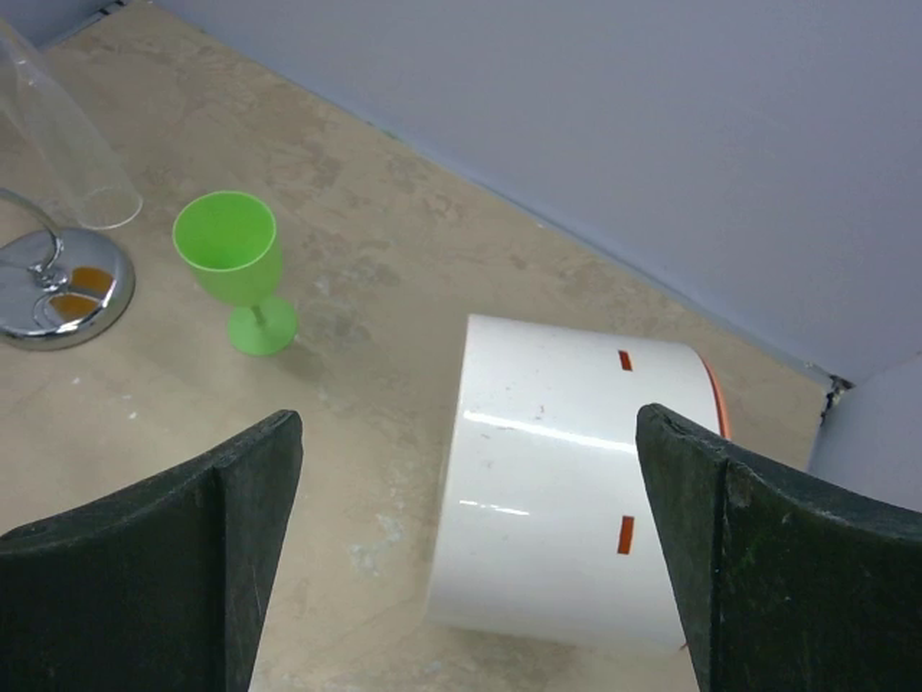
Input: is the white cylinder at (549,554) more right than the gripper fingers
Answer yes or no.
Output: Yes
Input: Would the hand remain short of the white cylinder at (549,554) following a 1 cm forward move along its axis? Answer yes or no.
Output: Yes
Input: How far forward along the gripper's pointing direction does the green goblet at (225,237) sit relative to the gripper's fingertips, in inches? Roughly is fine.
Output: 13 in
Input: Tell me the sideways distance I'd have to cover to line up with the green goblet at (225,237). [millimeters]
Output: 225 mm to the left
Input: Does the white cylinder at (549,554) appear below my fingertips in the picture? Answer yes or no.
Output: Yes
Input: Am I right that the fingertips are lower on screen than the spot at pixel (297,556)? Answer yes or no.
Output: No
